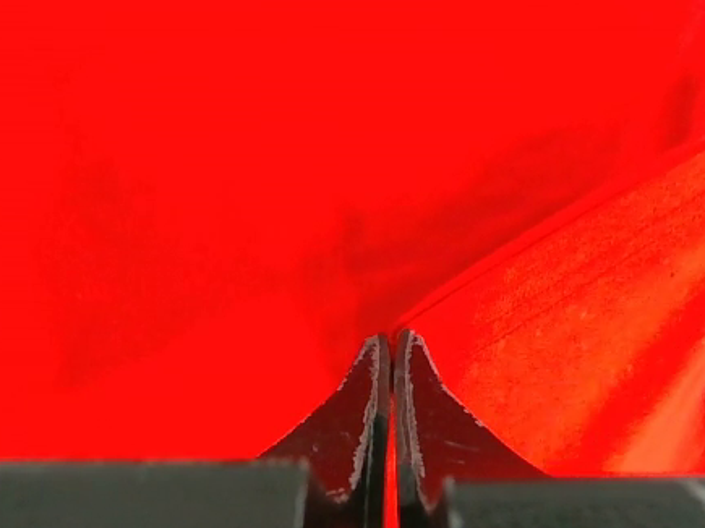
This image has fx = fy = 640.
What is the depth value of the point at 397,290? [inches] approximately 7.4 inches
Please give distance of the point at 169,405 from the point at 357,106. [inches] approximately 3.6 inches
Is the point at 357,106 in excess of 10 inches from the lens? nope
Can you tell how far the point at 68,140 is from the camera? [inches] approximately 5.5 inches
Give me the depth of the point at 169,405. [inches] approximately 6.1 inches
What's the as-the-crow-flies distance from the point at 101,78 to the point at 397,290? [inches] approximately 3.7 inches
Can you tell me whether the point at 273,285 or the point at 101,78 is closer to the camera? the point at 101,78
